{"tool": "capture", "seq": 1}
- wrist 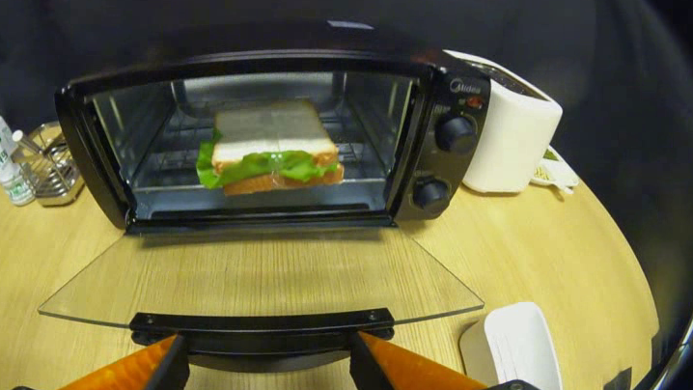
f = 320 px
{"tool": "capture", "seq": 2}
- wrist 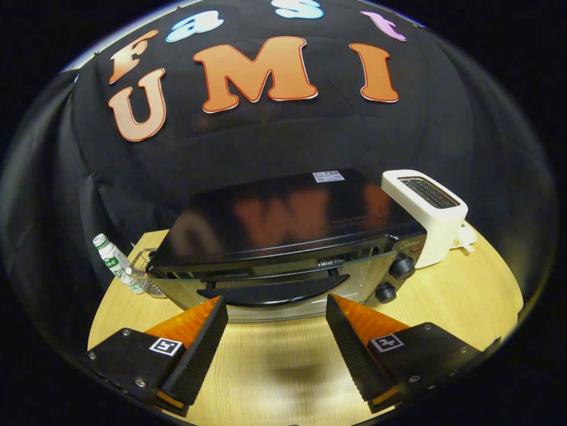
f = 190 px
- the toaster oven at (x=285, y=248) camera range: 17.2 cm
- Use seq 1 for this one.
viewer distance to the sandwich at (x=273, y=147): 21.8 cm
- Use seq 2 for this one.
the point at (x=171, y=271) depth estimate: 17.0 cm
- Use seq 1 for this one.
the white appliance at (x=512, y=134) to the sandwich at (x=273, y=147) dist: 27.8 cm
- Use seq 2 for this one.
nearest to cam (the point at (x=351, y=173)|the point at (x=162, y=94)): the point at (x=351, y=173)
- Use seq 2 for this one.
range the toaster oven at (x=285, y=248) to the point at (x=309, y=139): 48.0 cm
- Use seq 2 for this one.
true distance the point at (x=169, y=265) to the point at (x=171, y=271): 1.1 cm
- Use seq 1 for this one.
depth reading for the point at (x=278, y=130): 23.7 cm
